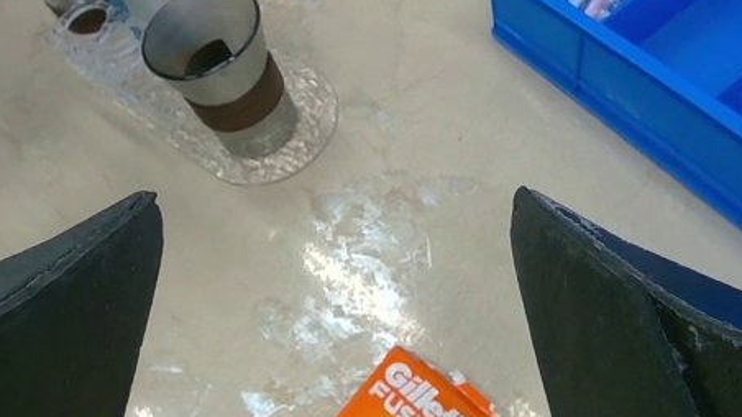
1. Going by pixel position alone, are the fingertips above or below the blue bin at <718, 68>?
below
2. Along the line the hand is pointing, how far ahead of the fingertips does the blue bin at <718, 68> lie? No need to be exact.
roughly 23 centimeters
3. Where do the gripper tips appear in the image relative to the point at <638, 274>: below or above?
above
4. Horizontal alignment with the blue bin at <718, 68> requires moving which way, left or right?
right
